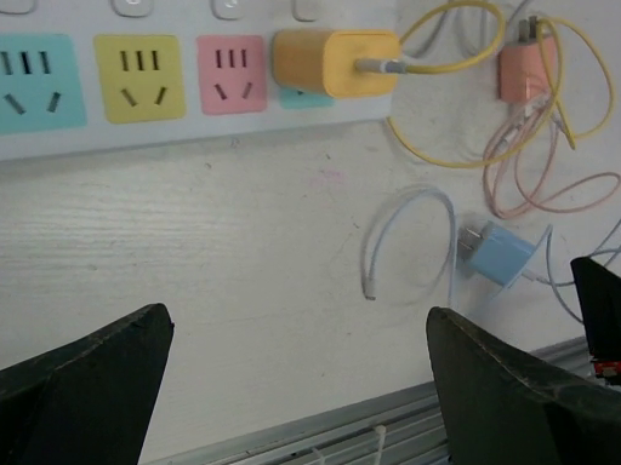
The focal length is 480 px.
Query: To get the yellow plug sliding toward the white power strip, which side of it do I hit, right or left, camera view?
[A] left
[B] right
Result: [B] right
Query: If a divider were set up midway between the white power strip and the yellow plug, which compartment would the yellow plug end up in, from the camera's view: right or left?
[A] left
[B] right
Result: [B] right
